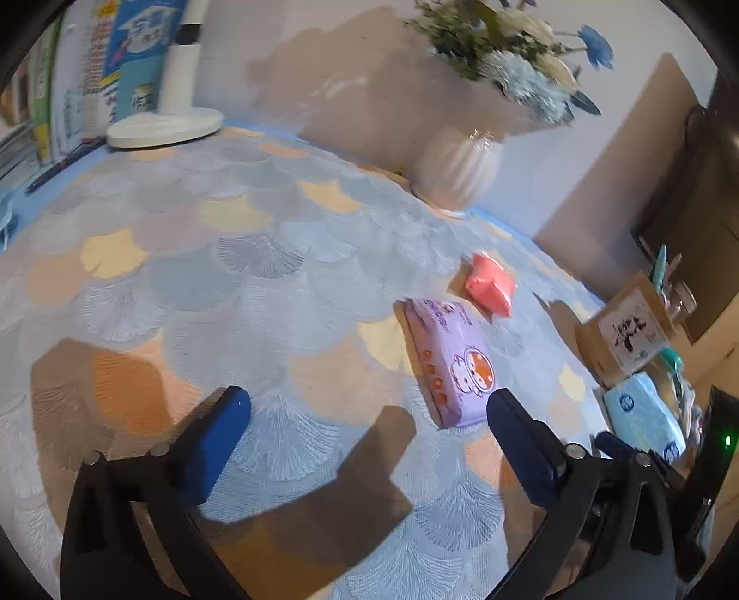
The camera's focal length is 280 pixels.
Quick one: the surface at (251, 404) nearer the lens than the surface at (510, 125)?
Yes
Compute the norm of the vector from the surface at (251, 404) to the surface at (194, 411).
2.6 centimeters
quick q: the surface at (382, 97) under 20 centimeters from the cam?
No
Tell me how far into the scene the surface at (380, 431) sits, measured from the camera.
12.6 centimeters
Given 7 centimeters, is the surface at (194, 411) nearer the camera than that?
No
